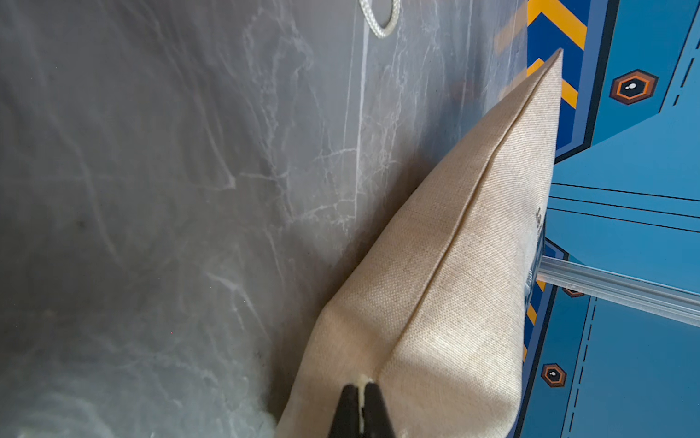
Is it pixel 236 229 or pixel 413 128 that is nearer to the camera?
pixel 236 229

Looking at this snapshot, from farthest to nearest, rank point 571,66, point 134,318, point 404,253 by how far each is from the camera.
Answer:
point 571,66 > point 404,253 > point 134,318

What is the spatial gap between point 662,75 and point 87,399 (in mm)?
549

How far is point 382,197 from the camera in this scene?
0.173 metres

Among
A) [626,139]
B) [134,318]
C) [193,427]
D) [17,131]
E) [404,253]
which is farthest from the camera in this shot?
[626,139]

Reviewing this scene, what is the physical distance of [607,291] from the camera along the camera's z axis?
2.143 feet

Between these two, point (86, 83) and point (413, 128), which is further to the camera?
point (413, 128)

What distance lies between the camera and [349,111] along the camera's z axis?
13.8cm

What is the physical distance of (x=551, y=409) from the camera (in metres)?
0.601

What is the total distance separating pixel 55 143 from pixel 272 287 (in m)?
0.075

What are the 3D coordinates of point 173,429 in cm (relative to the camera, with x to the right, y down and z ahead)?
(-5.8, 6.5, 10.3)

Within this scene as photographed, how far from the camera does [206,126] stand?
92 millimetres

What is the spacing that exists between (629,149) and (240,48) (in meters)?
0.557

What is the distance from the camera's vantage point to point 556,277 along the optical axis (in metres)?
0.713

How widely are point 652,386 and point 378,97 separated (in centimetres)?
77.7

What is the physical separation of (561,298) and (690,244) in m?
0.255

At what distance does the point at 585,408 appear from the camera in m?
0.580

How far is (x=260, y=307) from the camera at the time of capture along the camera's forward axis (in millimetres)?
121

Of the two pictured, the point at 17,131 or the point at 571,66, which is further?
the point at 571,66

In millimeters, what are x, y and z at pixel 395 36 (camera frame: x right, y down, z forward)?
(23, -85, 154)

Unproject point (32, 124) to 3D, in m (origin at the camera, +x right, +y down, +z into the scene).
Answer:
(-0.065, -0.018, 0.066)

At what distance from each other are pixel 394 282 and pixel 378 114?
7.8 cm

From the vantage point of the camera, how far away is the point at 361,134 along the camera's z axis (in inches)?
5.82
